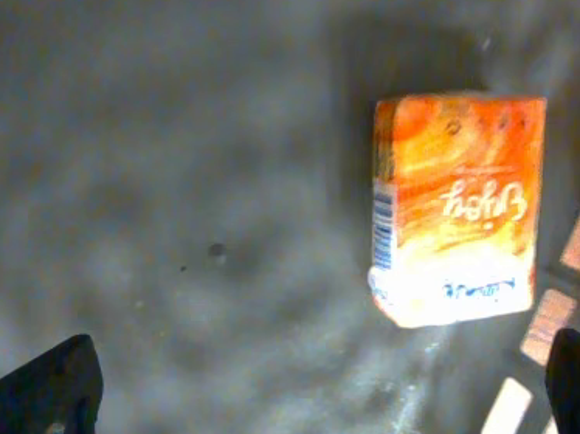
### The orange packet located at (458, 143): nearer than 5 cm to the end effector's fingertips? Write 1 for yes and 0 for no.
0

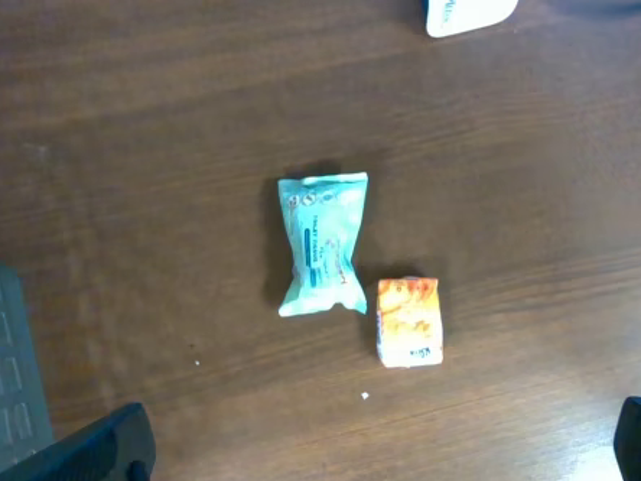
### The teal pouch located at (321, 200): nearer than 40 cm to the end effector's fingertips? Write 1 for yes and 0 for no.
1

